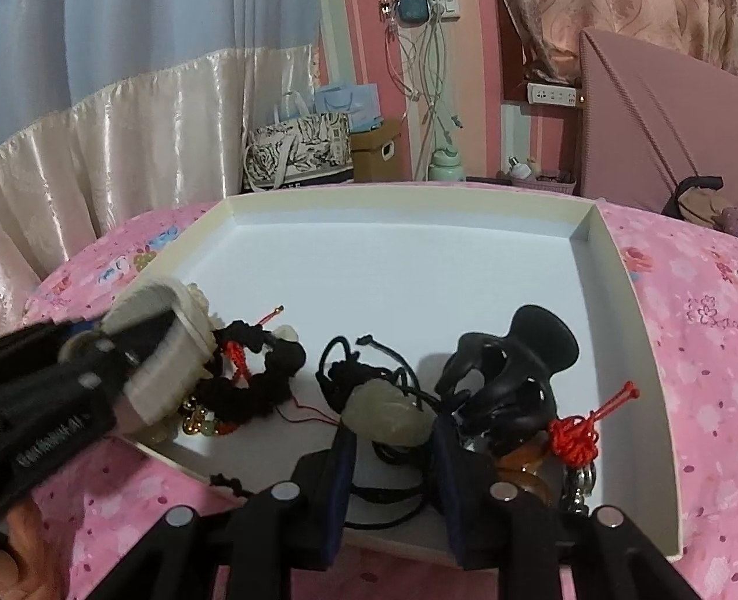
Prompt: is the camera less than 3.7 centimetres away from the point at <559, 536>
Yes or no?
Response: No

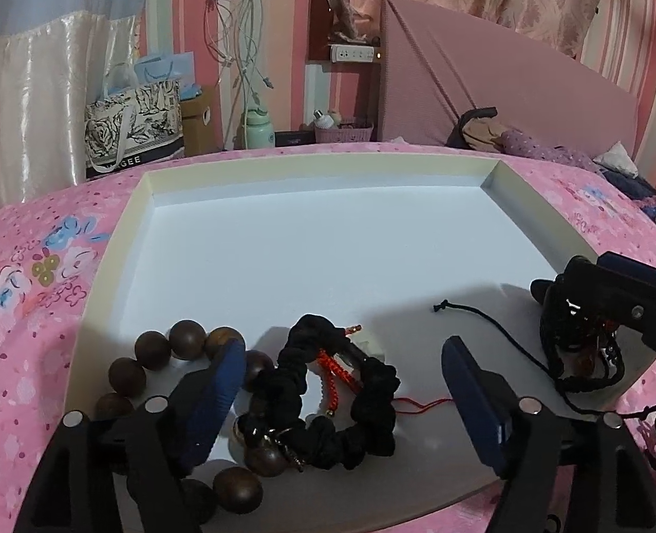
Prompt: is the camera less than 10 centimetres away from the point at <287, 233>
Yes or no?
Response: No

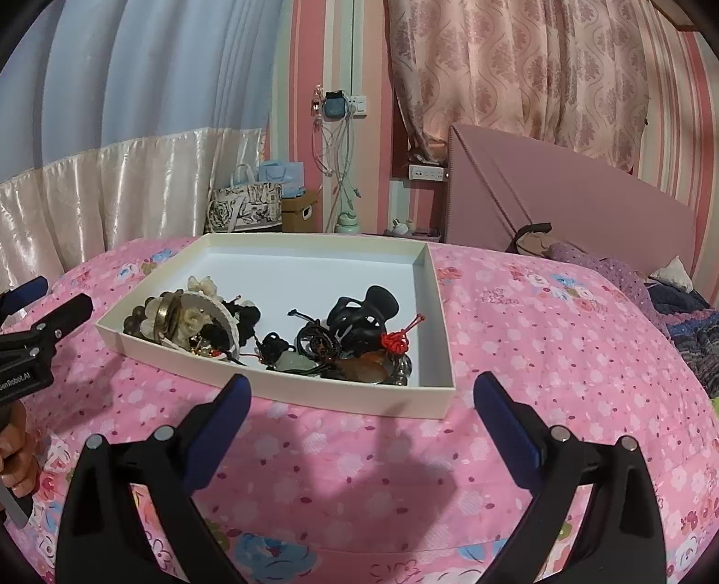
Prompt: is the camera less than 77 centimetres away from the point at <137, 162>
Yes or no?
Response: Yes

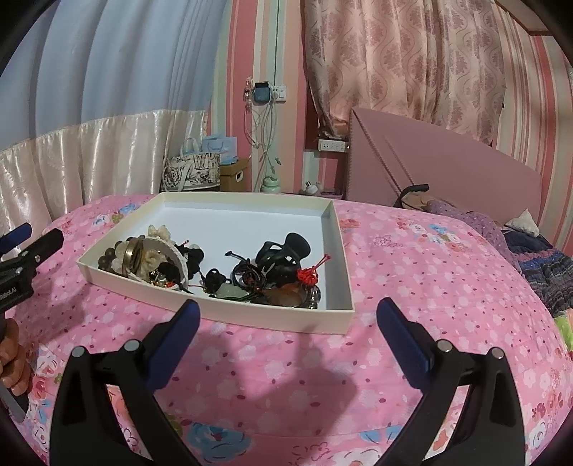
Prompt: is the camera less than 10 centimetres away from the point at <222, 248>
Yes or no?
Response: No

